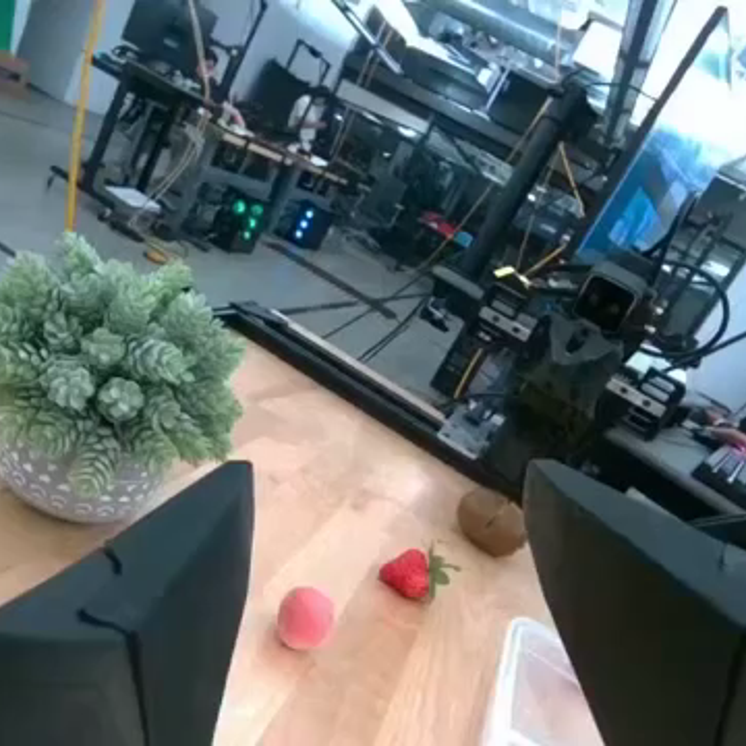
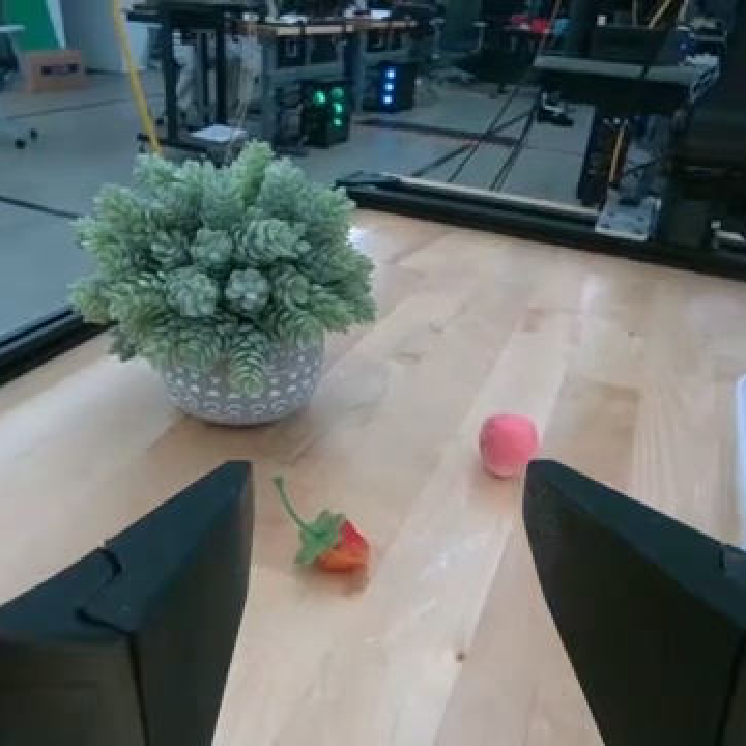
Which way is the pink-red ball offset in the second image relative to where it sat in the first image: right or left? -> right
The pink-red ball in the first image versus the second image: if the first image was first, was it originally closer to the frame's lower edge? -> yes
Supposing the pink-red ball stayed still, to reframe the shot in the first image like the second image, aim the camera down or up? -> down
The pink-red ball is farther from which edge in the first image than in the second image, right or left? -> right
